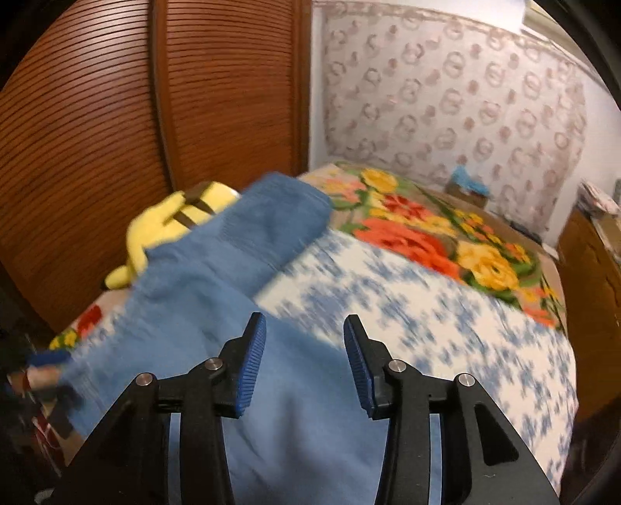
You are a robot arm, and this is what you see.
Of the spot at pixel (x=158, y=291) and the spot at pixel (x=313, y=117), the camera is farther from the spot at pixel (x=313, y=117).
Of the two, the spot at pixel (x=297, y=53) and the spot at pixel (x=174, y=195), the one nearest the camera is the spot at pixel (x=174, y=195).
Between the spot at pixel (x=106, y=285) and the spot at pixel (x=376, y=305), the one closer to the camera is the spot at pixel (x=376, y=305).
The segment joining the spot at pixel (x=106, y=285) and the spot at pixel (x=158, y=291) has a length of 57.4 cm.
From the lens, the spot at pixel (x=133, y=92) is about 45.2 cm away.
